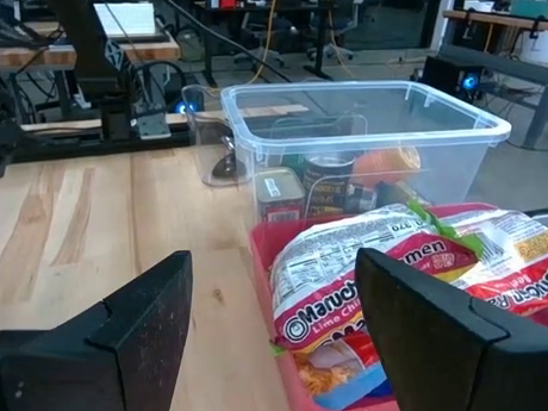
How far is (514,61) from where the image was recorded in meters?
3.093

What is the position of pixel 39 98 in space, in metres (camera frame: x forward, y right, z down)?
(2.407, -1.519, -0.696)

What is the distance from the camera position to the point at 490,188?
2.441 metres

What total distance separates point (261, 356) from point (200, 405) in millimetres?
62

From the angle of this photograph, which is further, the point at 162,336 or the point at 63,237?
the point at 63,237

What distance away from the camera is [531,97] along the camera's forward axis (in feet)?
10.616

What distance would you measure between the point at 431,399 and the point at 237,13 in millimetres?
4902

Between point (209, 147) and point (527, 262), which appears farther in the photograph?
point (209, 147)

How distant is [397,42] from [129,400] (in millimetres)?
5763

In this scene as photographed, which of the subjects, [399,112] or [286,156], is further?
[399,112]

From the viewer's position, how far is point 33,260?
15.69 inches

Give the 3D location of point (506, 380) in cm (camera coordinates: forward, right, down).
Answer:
(6.3, 3.6, 2.7)

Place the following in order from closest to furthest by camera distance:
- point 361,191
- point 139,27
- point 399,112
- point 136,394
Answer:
point 136,394 < point 361,191 < point 399,112 < point 139,27

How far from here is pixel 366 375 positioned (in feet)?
0.855

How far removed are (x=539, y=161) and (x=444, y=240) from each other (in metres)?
3.143

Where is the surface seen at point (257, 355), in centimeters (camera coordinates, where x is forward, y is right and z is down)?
(31.6, -1.4, 12.2)

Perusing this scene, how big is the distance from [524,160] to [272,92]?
2.934 m

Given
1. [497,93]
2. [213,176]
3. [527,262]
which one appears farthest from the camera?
[497,93]

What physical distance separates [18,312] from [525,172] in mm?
3011

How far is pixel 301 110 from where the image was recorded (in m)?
0.484

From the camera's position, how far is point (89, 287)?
1.210 ft

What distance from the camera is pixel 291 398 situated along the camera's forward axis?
0.262m

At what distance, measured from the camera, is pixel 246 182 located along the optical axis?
0.402 metres
